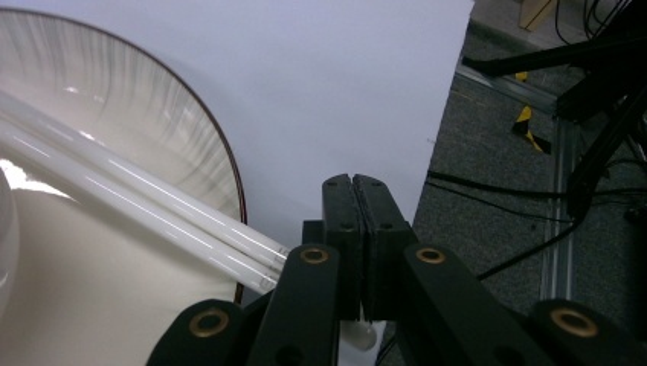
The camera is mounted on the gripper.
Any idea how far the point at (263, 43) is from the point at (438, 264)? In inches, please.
around 5.9 inches

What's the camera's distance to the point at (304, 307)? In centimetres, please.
around 5.6 centimetres

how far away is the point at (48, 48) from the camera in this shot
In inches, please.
around 4.9 inches

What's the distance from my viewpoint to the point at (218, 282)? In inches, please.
around 3.9 inches

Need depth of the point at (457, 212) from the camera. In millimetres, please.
around 881 millimetres

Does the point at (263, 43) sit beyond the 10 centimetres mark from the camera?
yes

